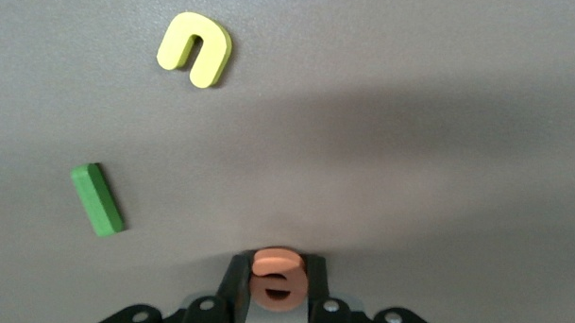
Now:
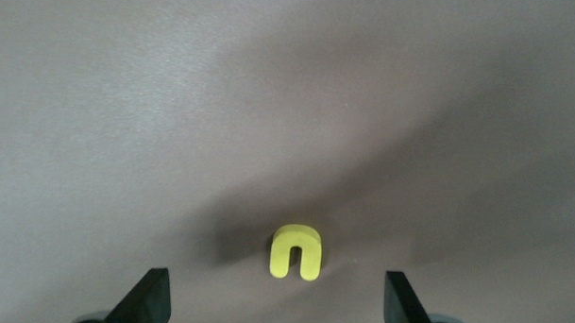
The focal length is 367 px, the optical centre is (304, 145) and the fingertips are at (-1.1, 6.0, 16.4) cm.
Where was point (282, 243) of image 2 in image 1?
[185, 24]
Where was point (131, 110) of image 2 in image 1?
out of view
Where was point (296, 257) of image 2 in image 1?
[192, 54]
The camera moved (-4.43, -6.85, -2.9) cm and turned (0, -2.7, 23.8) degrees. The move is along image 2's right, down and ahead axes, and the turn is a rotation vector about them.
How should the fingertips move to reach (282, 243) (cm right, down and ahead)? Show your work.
Match in image 1: (185, 24)
Lens distortion: small
Without the rotation = (185, 24) rotated by (0, 2.7, -23.8) degrees = (166, 80)
Shift in y = 80 − 243 = -163 px
Pixels from centre = 80 − 145 = -65 px
Depth = (focal length × move down − pixels from centre × move ahead) ÷ shift = (367 × (-6.85) − (-65) × (-2.9)) ÷ (-163) = (-2513.95 − 188.5) ÷ (-163) = -2702.45 ÷ (-163) = 16.6 cm
Right of the camera = (x − centre x) × depth ÷ focal length = (282 − 304) × 16.6 ÷ 367 = -1.0 cm
Down from the camera = (y − centre y) × depth ÷ focal length = (243 − 145) × 16.6 ÷ 367 = 4.4 cm
From the fingertips = (right, down, depth) − fingertips = (-1.0, 4.4, 16.6) − (-1.1, 6.0, 16.4) = (0.1, -1.6, 0.2) cm
Is that point where the fingertips would close? maybe
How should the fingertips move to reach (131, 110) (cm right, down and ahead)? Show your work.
Match in image 1: out of view, so can't triangulate
Estimated depth ≈ 16.1 cm
Right of the camera = (x − centre x) × depth ÷ focal length = (131 − 304) × 16.1 ÷ 367 = -7.6 cm
Down from the camera = (y − centre y) × depth ÷ focal length = (110 − 145) × 16.1 ÷ 367 = -1.5 cm
From the fingertips = (right, down, depth) − fingertips = (-7.6, -1.5, 16.1) − (-1.1, 6.0, 16.4) = (-6.5, -7.5, -0.3) cm
Is that point where the fingertips would close? no
